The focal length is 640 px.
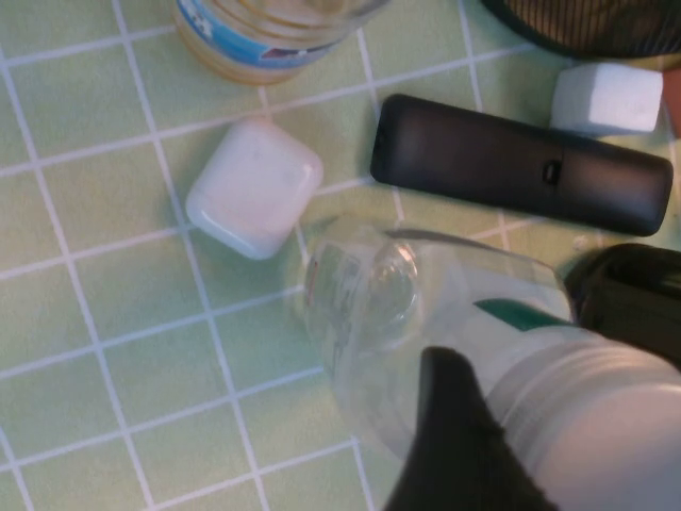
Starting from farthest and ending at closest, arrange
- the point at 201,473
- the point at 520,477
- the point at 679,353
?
the point at 201,473
the point at 679,353
the point at 520,477

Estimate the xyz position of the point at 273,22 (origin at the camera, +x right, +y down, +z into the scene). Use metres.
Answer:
(-0.016, -0.062, 0.165)

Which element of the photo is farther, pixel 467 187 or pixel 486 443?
pixel 467 187

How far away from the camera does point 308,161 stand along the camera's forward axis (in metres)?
0.265

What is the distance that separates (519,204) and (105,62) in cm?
18.7

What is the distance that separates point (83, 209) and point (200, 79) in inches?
2.86

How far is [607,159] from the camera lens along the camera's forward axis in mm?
292

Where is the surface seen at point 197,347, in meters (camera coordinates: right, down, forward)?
(-0.061, 0.037, 0.284)

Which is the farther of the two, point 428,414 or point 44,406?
point 44,406

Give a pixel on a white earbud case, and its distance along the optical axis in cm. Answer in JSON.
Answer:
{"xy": [256, 186], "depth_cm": 26.1}

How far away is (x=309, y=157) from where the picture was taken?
26.6cm

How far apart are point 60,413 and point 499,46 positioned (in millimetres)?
252

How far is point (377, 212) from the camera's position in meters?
0.292

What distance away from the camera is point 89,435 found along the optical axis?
0.919ft

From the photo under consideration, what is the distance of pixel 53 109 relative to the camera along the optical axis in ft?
0.856

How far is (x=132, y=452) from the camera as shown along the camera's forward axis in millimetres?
285

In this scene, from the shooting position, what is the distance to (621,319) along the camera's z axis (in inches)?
11.05

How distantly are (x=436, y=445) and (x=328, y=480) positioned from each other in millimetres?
239
